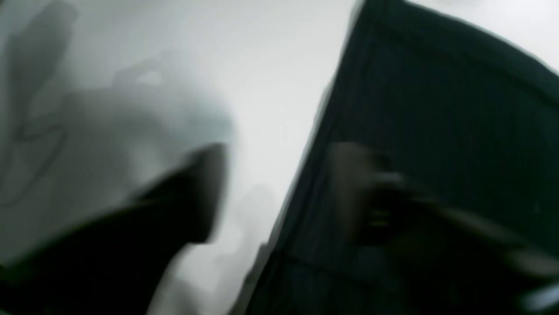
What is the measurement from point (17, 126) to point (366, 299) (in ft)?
1.154

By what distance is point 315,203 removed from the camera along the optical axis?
0.198 m

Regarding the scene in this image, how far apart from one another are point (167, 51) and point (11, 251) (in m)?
0.225

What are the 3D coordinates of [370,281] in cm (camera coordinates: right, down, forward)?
(6.7, 9.4, 18.3)

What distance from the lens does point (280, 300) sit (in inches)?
7.20

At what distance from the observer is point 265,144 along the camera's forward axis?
21.4cm

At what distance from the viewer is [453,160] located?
0.671 ft

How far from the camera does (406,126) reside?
21.2cm

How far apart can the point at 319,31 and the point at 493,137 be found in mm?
188

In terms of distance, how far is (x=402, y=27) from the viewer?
9.25 inches

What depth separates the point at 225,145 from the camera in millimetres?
215

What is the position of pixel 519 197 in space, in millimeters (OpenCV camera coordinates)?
(199, 32, 197)

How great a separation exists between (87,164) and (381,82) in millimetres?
282

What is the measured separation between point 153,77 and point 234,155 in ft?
0.379

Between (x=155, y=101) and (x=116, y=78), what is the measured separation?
5.0 cm

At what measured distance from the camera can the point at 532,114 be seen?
0.211m

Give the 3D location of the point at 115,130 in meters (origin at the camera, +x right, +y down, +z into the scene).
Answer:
(-0.158, -0.028, 0.221)

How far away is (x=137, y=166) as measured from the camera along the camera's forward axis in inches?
8.36
